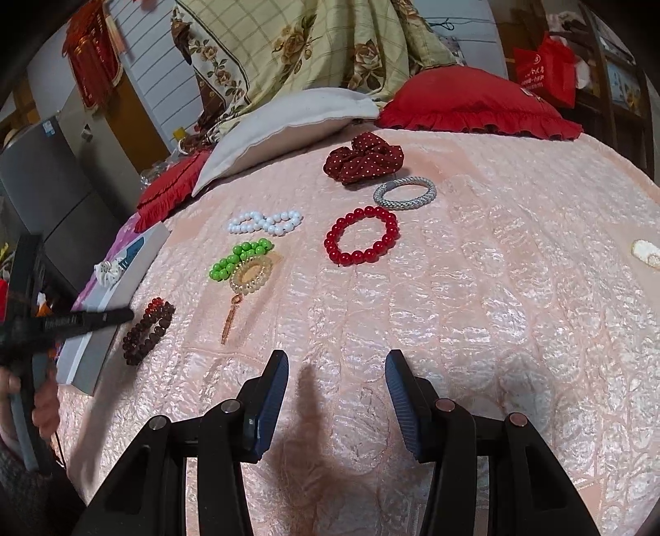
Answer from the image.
How far back from the lens is the point at (443, 117)?
In this image, the depth of the point at (443, 117) is roughly 32 centimeters.

What's the depth to the point at (383, 77)?
The point at (383, 77) sits 68 centimeters from the camera.

How far from the camera would you say the point at (303, 368) is?
The range from the camera to the point at (303, 368) is 14 centimeters.

Say the depth of the point at (234, 435).
The point at (234, 435) is at a depth of 7 centimeters.

Calculate the distance from the point at (383, 77) to the point at (160, 421).
The point at (383, 77) and the point at (160, 421) are 108 centimeters apart.

What is the distance between the point at (195, 103) and the point at (443, 117), measured point to point?
The point at (195, 103) and the point at (443, 117) are 124 centimeters apart.

